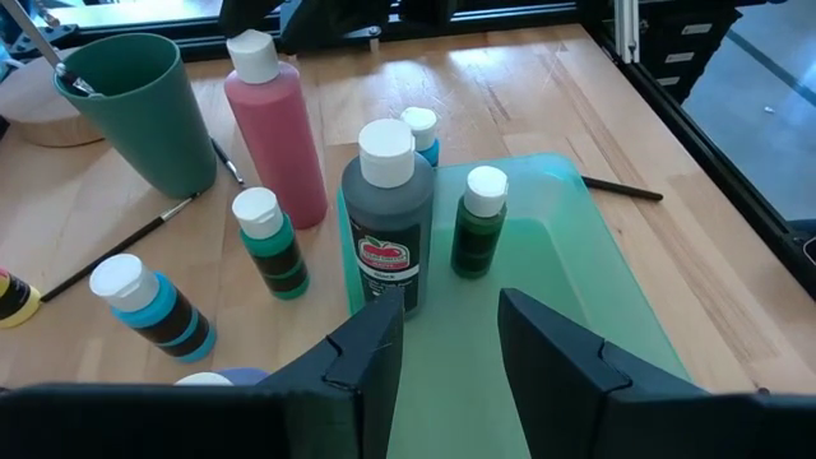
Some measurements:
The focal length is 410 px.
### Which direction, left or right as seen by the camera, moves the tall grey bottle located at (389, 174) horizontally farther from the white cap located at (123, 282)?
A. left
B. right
B

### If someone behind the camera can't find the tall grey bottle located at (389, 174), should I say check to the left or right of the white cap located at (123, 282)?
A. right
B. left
A

